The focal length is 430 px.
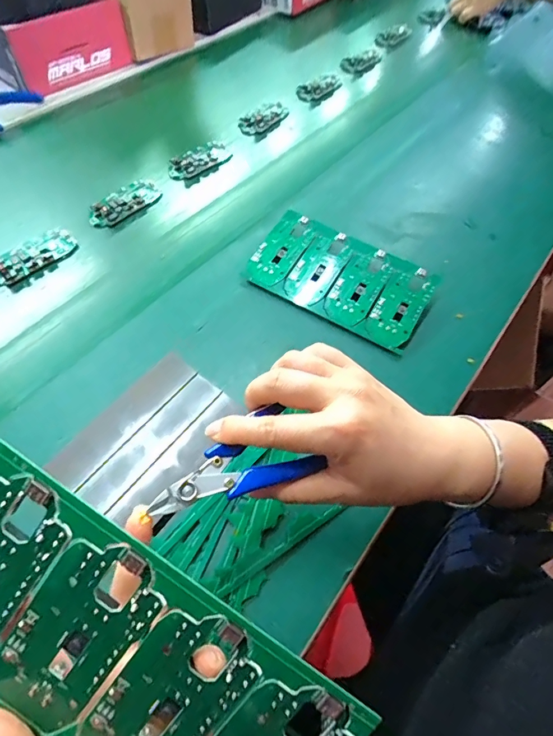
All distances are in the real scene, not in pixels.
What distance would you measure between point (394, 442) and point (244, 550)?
0.513ft

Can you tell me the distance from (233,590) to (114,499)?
11.2 centimetres

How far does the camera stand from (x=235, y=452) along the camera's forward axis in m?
0.254

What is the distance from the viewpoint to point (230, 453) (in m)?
0.254

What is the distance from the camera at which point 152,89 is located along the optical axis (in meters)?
0.725

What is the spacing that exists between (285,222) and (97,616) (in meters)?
0.423

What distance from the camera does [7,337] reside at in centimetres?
41.5

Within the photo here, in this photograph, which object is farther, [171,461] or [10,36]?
[10,36]

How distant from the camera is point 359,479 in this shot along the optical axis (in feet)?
0.785

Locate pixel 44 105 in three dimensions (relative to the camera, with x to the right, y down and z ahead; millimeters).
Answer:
(-347, -393, 640)

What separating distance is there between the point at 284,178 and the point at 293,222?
17.1cm

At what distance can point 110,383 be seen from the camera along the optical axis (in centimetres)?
39.4

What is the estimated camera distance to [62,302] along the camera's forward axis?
0.435 metres

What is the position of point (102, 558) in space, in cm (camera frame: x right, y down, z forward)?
(-7.2, 7.8, 17.6)

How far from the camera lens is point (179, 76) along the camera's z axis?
750 millimetres

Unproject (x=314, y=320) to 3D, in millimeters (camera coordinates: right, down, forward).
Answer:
(40, -50, 446)

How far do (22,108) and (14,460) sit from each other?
2.196 feet

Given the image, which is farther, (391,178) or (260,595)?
(391,178)

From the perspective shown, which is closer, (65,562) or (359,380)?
(65,562)

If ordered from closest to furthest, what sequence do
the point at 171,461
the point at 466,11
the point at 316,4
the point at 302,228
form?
1. the point at 171,461
2. the point at 302,228
3. the point at 466,11
4. the point at 316,4

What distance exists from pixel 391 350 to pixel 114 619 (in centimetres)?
33.6

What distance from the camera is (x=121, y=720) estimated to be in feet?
0.610

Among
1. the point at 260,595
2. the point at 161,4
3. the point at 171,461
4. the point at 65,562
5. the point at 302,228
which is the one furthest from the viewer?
the point at 161,4
